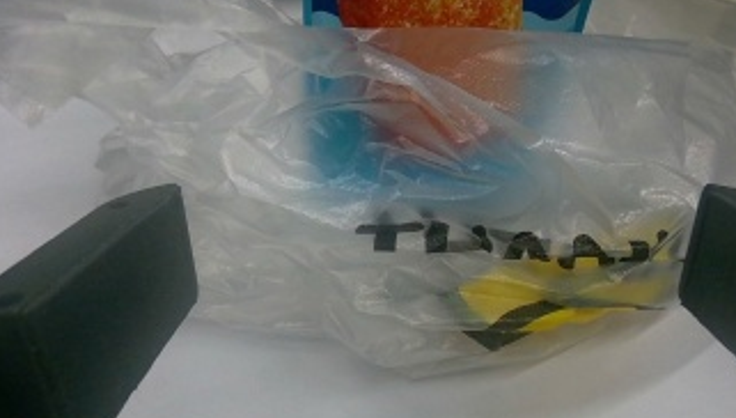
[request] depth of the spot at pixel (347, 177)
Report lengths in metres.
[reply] 0.156 m
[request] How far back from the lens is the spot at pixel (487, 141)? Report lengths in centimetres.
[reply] 15.4 cm
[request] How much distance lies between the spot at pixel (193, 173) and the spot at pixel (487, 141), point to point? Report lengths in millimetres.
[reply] 94 mm
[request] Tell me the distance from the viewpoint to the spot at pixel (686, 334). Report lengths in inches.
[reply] 7.2 in
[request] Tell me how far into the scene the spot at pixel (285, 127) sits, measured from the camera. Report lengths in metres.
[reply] 0.159 m
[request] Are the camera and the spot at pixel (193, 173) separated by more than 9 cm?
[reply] yes
